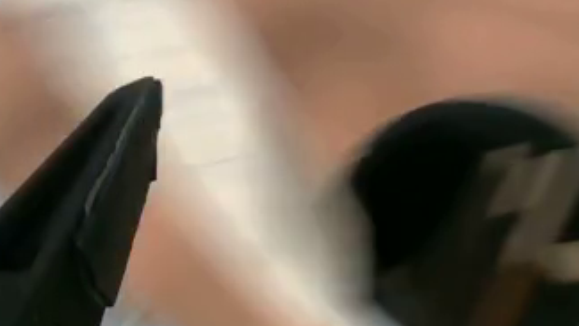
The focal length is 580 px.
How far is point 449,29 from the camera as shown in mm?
696

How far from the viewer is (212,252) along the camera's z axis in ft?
1.82

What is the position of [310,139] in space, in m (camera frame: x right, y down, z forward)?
(0.023, -0.026, 0.626)

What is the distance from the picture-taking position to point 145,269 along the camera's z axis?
56.2cm

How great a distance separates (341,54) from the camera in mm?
713

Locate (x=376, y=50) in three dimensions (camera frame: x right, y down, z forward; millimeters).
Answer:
(107, -138, 703)

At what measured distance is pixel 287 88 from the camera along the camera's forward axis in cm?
69.2

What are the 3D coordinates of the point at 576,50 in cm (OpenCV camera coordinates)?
(32.1, -12.5, 62.3)

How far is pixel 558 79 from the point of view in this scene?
600mm

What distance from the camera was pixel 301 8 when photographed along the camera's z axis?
2.622ft

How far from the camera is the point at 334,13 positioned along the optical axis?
77.5 cm

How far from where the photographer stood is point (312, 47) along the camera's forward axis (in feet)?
2.41
